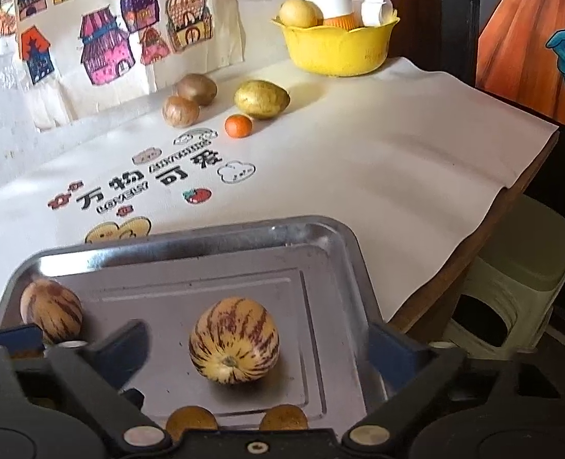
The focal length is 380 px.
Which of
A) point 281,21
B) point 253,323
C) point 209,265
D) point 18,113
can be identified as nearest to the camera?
point 253,323

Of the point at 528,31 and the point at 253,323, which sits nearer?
the point at 253,323

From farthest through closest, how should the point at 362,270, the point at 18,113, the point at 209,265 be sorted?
the point at 18,113 → the point at 209,265 → the point at 362,270

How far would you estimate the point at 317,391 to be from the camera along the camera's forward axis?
0.22 meters

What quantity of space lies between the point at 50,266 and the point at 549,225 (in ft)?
2.82

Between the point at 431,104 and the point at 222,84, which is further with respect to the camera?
the point at 222,84

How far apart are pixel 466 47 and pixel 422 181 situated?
57.7 cm

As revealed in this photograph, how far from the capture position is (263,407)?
0.22m

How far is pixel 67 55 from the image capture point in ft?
1.45

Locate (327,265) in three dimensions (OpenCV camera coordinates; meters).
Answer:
(0.035, 0.027, 0.296)

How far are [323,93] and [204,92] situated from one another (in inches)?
7.06

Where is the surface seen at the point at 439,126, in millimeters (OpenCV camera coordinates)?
(207, -134, 465)

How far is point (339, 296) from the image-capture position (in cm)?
27.3

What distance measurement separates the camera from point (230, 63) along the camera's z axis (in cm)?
62.9

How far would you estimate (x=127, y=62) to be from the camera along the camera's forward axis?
1.651 ft

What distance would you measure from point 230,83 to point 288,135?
22.1cm

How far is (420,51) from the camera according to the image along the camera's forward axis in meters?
0.74

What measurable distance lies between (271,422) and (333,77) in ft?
1.82

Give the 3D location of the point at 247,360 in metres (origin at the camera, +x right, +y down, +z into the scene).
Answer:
(-0.019, 0.072, 0.205)

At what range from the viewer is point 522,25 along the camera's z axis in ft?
1.95

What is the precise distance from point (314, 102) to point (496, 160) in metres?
0.27

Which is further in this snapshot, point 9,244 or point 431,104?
point 431,104

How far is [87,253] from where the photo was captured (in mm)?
308
